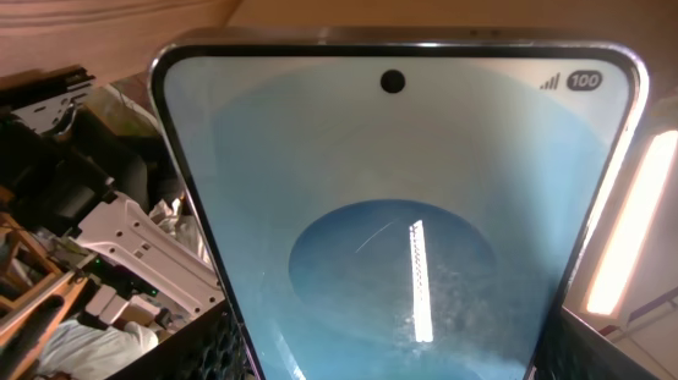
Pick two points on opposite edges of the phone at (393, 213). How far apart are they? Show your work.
Actual size ≈ 7.0 cm
Edge pixels: (196, 213), (599, 213)
Size in pixels = 599 - 196 = 403 px
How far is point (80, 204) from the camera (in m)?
0.41
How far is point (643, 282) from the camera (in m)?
2.22
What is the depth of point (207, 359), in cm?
7.5
